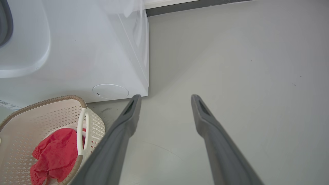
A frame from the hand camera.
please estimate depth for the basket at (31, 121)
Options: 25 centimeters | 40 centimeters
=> 40 centimeters
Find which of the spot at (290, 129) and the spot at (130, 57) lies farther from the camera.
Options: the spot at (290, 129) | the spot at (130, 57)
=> the spot at (290, 129)
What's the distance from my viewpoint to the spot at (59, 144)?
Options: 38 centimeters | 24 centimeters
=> 38 centimeters
